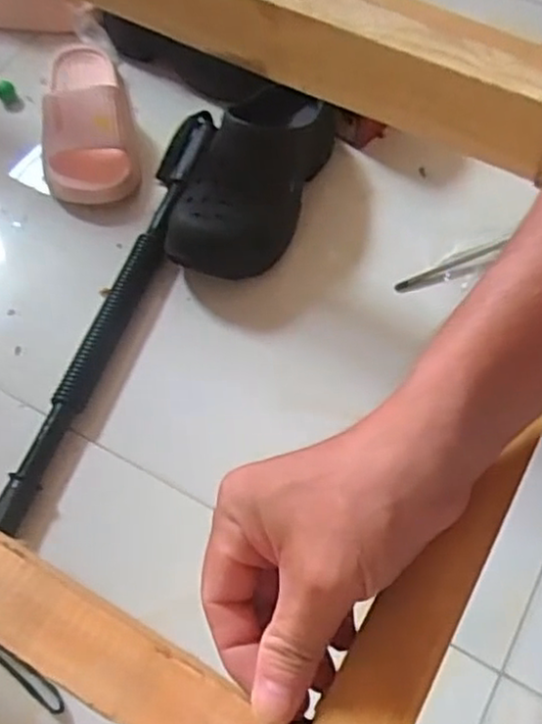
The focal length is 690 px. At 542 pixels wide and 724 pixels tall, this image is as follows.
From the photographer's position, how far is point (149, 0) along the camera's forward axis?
23.23 inches

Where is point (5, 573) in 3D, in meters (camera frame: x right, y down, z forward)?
(-0.122, 0.097, 0.312)

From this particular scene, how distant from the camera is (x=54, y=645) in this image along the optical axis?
0.30m

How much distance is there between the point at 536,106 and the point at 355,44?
0.14 m

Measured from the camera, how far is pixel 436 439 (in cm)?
27.3

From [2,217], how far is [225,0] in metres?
0.35

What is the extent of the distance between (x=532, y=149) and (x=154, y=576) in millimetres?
440

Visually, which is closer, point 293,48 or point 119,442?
point 293,48

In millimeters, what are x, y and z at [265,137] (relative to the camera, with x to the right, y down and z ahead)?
(-5, -213, 673)

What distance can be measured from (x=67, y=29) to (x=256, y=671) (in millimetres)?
845

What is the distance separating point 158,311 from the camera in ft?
2.27

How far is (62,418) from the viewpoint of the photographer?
626 mm

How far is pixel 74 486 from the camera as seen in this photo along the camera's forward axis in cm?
61.0

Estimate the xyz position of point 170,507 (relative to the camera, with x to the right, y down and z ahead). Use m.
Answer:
(-0.089, 0.129, 0.605)

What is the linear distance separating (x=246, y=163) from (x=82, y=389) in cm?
27.0

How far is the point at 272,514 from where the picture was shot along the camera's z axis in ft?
0.94

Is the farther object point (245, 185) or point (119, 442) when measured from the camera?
point (245, 185)

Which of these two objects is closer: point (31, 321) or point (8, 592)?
point (8, 592)

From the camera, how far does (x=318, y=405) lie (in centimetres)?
66.0

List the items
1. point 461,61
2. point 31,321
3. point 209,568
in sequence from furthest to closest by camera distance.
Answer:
1. point 31,321
2. point 461,61
3. point 209,568

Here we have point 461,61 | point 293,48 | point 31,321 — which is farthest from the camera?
point 31,321

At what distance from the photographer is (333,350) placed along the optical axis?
681mm

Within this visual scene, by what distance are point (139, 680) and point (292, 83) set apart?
45.8 cm
